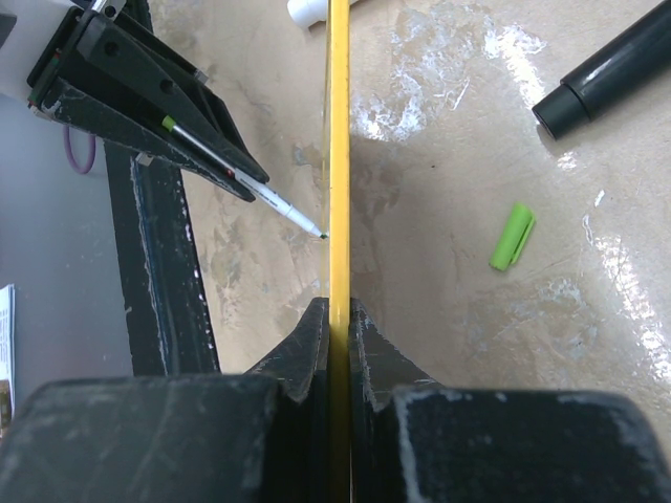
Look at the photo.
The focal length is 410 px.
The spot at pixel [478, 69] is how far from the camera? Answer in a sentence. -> Its depth is about 28.2 cm.
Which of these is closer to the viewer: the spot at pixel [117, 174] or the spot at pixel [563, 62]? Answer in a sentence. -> It's the spot at pixel [563, 62].
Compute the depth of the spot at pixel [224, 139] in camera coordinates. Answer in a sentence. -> The camera is 25.7 cm from the spot at pixel [224, 139].
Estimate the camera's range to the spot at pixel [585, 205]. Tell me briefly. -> About 24.0 cm from the camera.
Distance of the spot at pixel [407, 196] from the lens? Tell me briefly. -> Close to 29.8 cm.
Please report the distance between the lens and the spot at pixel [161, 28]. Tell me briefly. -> Maybe 47.7 cm.
